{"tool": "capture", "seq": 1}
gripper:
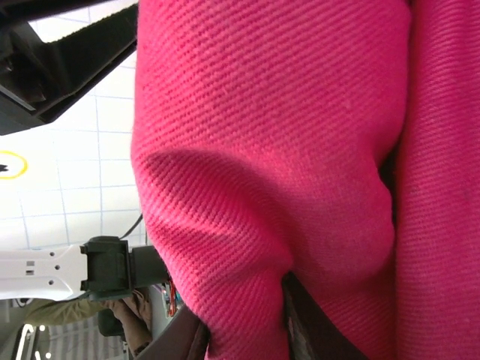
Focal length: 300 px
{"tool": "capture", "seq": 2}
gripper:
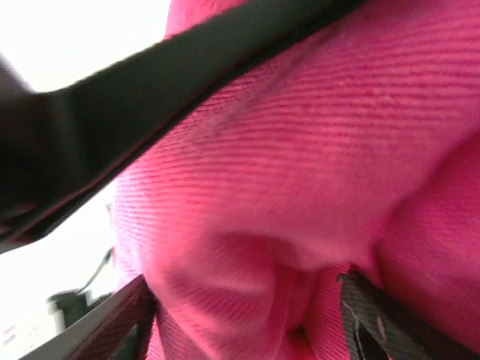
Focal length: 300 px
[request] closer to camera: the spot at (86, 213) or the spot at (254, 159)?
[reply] the spot at (254, 159)
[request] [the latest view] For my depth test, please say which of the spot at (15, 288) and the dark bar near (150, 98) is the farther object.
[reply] the spot at (15, 288)
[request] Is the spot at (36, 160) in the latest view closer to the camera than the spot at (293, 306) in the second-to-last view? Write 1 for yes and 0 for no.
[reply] 1
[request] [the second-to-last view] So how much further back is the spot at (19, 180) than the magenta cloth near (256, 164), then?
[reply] 55.3 cm
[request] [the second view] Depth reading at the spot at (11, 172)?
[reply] 4.2 cm
